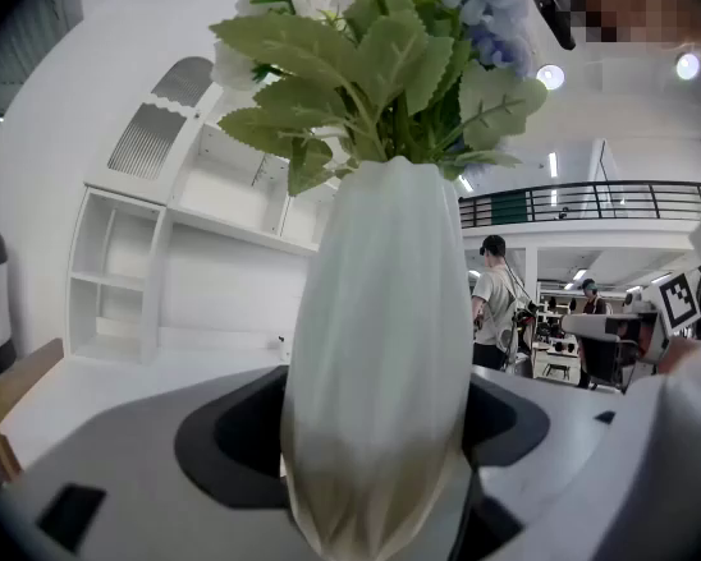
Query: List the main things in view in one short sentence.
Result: In view are a white vase with flowers and green leaves, gripper jaws, white shelving, a balcony railing, ceiling lights, and people in the background.
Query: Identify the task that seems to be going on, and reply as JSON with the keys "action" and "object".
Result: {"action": "gripping or handling", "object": "white vase with flowers"}
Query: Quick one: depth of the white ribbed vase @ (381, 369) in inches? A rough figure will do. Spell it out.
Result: Three inches.
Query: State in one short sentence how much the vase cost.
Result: I can't tell what the vase cost from the photo.
